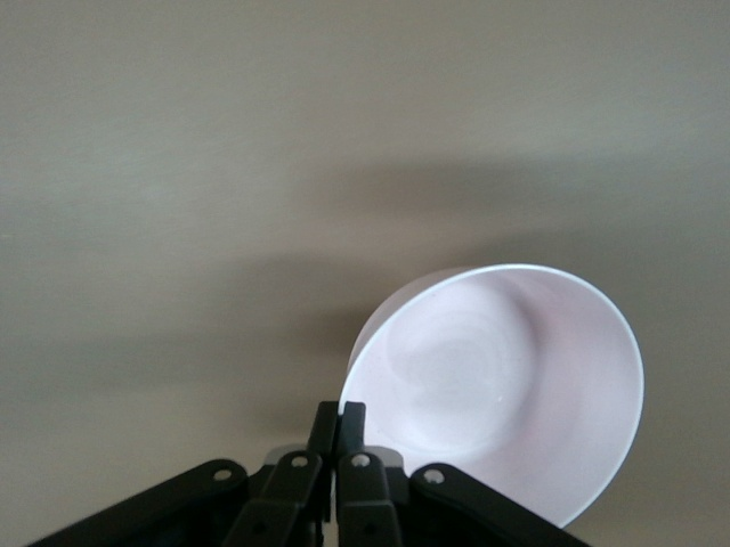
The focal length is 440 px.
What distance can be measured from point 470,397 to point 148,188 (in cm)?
20.6

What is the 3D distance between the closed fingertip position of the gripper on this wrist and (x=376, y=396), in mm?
57

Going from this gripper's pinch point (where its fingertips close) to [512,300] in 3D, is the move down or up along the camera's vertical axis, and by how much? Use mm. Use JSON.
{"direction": "up", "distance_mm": 51}

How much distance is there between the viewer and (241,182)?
0.244 meters

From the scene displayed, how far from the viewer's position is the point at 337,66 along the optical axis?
23.6 cm

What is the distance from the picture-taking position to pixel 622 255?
0.273 metres

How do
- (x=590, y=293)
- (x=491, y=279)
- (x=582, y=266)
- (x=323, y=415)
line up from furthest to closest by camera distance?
(x=582, y=266) → (x=491, y=279) → (x=590, y=293) → (x=323, y=415)

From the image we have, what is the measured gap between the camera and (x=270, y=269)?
25.5 centimetres

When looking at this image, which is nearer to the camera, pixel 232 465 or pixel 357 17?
pixel 232 465

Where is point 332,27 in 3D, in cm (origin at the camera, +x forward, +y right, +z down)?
(23.2, -1.9, -13.3)

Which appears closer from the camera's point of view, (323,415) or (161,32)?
(323,415)

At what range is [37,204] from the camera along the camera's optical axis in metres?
0.237

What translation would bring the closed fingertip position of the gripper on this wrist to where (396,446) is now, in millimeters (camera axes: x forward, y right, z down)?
(58, 24, 22)

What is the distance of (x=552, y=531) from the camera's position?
0.299ft

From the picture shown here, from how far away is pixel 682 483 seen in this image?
12.26 inches

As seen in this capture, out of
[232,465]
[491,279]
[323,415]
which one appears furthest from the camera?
[491,279]

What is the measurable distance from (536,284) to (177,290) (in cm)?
19.3

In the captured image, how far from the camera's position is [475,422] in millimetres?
229

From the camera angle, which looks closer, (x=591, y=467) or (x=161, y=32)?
(x=591, y=467)

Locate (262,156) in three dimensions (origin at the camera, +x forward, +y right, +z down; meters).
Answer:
(0.242, -0.058, -0.067)

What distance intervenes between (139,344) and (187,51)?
0.165 metres

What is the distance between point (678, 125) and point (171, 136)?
0.290 m

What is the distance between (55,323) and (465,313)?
230 millimetres

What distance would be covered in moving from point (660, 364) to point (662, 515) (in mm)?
118

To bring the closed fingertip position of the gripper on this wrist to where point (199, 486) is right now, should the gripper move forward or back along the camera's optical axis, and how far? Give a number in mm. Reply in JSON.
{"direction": "back", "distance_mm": 59}

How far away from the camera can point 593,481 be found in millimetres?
176

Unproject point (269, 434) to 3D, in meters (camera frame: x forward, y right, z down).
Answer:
(0.276, -0.062, 0.098)
